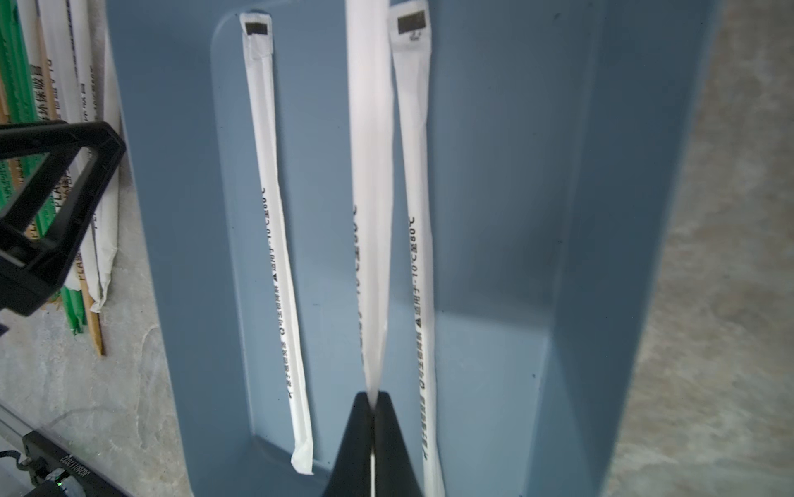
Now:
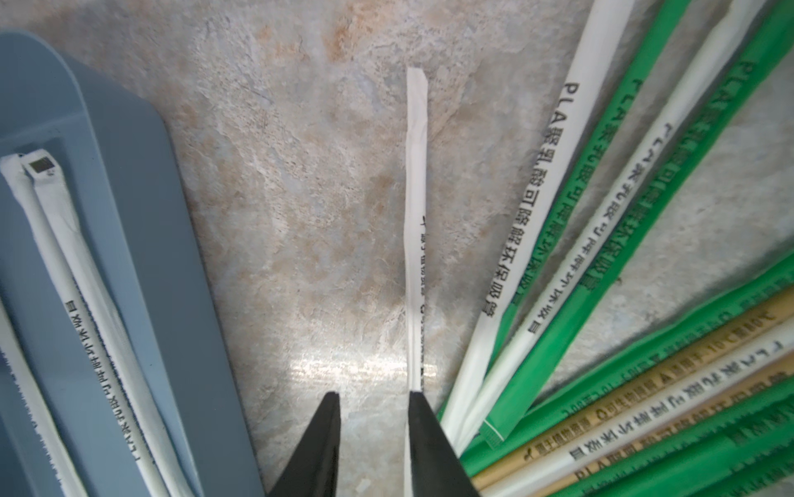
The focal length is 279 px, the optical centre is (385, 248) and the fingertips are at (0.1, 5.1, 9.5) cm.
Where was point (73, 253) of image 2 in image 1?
[417, 147]
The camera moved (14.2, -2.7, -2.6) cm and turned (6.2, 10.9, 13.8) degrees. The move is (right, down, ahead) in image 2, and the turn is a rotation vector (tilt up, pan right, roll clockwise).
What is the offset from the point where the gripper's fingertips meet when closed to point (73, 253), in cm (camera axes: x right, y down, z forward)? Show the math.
In image 1: (417, 147)
Lens distortion: small
Corrected for the turn = (417, 147) rotated by (-6.2, -10.9, -13.8) degrees = (343, 181)
Parallax in x = 343 - 73 = 270 px
Pixels from centre = 343 - 385 = -42 px
Depth = (focal length * move right - pixels from centre * move ahead) / parallax = (279 * 14.2 - (-42) * (-2.6)) / 270 = (3961.8 - 109.2) / 270 = 3852.6 / 270 = 14.3 cm
Right of the camera = (x - centre x) * depth / focal length = (73 - 385) * 14.3 / 279 = -16.0 cm
Down from the camera = (y - centre y) * depth / focal length = (253 - 248) * 14.3 / 279 = 0.3 cm
Offset = (right, down, depth) - fingertips = (-16.0, 0.3, 14.3) - (0.1, 5.1, 9.5) = (-16.1, -4.8, 4.8) cm
Would the fingertips close on that exact spot? no
